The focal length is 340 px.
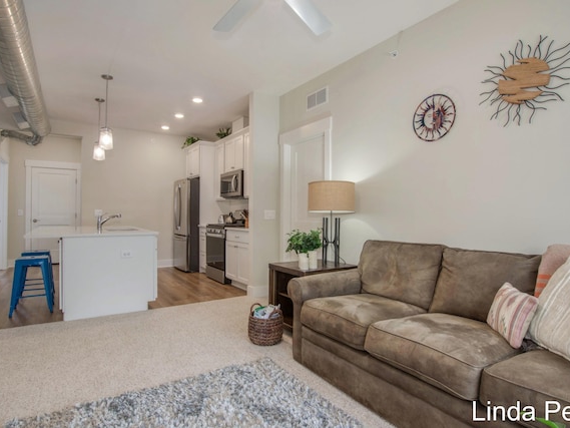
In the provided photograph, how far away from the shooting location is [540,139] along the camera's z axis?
7.04 feet

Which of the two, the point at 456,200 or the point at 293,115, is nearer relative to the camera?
the point at 456,200

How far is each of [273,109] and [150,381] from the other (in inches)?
139

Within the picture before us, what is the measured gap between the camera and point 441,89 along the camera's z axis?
8.86 ft

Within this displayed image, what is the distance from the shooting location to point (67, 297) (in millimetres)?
3328

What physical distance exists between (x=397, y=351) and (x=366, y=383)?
0.35m

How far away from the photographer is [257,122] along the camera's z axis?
4.44m

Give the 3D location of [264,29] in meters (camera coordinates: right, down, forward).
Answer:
(-0.18, -1.61, 2.98)

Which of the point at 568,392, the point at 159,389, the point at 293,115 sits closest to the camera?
the point at 568,392

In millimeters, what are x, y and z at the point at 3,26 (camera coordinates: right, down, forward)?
(-1915, -1273, 2257)

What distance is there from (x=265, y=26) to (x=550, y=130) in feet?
7.36

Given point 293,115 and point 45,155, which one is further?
point 45,155

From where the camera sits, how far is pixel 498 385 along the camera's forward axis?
1351 mm

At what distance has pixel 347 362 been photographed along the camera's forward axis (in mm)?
2059

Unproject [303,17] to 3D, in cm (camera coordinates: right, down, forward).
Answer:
(11, -119, 207)

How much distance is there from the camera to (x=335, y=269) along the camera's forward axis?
3082mm

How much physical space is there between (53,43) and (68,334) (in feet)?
8.81

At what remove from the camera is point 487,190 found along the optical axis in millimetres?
2391

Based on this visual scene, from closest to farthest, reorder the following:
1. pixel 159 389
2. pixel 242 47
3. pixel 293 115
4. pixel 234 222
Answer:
pixel 159 389 < pixel 242 47 < pixel 293 115 < pixel 234 222

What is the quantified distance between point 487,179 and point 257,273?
113 inches

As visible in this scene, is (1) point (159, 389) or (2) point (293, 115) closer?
(1) point (159, 389)

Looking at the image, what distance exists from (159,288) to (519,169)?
14.4ft

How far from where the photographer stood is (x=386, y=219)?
3.10 m
